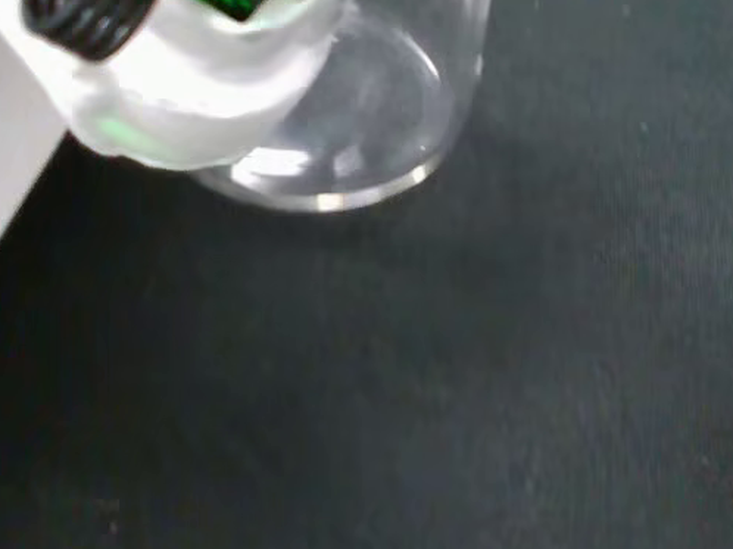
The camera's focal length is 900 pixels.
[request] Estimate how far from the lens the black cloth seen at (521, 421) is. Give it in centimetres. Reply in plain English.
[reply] From where the picture was taken, the black cloth seen at (521, 421) is about 13.7 cm away.
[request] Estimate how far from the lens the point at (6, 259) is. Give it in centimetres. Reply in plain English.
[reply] From where the picture was taken, the point at (6, 259) is about 15.0 cm away.
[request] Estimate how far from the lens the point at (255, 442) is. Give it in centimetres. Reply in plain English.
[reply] From where the picture was taken, the point at (255, 442) is about 13.2 cm away.
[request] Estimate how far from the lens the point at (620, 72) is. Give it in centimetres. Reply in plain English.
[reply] From where the picture was taken, the point at (620, 72) is about 19.0 cm away.
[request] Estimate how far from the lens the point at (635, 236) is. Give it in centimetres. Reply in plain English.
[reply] From where the picture was taken, the point at (635, 236) is about 16.2 cm away.
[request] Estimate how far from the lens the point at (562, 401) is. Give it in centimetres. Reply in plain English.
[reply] From where the picture was taken, the point at (562, 401) is about 14.0 cm away.
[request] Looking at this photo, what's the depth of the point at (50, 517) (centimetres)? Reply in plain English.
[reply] The point at (50, 517) appears at a camera distance of 12.4 cm.
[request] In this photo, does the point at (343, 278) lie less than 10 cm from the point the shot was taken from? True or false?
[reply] False
